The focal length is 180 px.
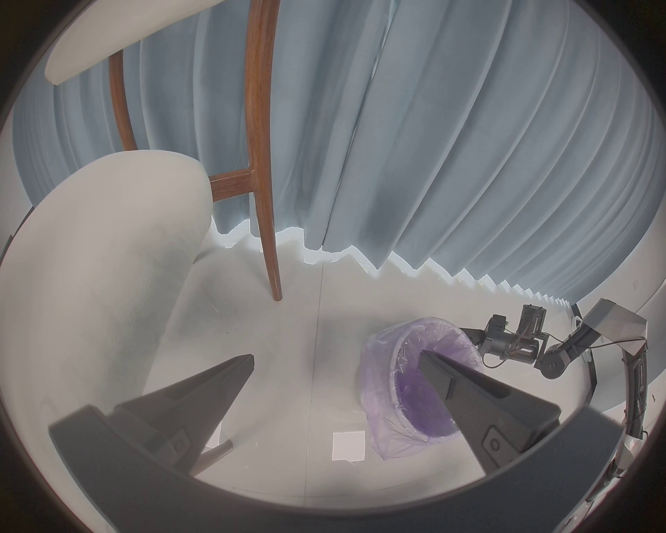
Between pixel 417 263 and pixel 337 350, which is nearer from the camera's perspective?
pixel 337 350

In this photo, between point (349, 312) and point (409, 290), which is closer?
point (349, 312)

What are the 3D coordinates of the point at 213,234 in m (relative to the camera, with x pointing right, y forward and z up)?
(-0.458, 0.605, 0.126)

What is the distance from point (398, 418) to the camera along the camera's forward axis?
0.209 m

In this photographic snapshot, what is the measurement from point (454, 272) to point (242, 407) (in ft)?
2.947

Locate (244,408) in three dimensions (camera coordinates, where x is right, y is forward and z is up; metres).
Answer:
(-0.216, 0.336, -0.343)

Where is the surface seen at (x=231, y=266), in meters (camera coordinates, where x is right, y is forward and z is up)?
(-0.340, 0.552, 0.003)

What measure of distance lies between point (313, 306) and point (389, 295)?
0.279 meters

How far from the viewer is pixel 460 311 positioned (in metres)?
0.664

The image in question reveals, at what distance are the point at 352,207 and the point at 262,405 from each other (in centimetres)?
57.3

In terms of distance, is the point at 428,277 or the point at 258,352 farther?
the point at 428,277

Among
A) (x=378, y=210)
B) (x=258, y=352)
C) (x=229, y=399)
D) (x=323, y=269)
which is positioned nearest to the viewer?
(x=229, y=399)

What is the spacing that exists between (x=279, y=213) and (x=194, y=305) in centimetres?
39.3

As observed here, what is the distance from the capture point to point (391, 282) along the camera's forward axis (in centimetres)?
66.3

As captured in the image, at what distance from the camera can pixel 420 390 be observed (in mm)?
340

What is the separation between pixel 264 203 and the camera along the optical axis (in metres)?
0.241

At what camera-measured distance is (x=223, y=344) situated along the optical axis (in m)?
0.414

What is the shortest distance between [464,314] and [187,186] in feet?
3.047

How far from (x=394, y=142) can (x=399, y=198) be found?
0.150m

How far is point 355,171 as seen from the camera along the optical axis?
0.390 m

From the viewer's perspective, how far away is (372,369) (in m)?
0.287

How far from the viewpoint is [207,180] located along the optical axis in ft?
0.453

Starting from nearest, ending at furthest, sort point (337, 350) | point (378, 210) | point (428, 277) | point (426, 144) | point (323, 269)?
point (426, 144) < point (337, 350) < point (378, 210) < point (323, 269) < point (428, 277)
